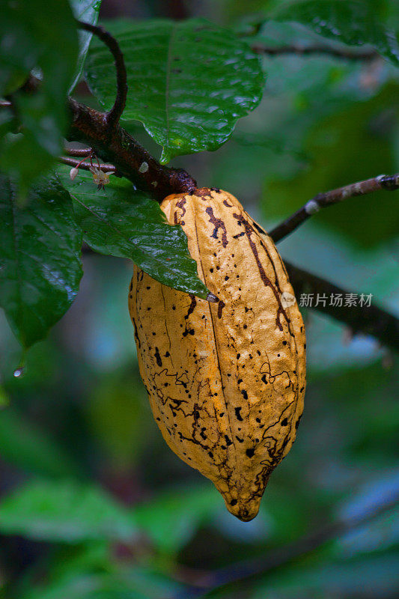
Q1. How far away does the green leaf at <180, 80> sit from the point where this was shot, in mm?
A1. Approximately 453 millimeters

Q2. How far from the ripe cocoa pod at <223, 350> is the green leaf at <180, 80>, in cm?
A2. Approximately 15.9 centimeters

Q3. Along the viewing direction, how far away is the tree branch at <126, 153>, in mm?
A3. Approximately 401 millimeters

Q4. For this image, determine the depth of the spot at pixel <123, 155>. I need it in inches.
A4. Approximately 15.7 inches

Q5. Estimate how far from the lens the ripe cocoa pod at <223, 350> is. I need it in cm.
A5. Approximately 39.6 centimeters

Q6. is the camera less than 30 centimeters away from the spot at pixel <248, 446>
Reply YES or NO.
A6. NO

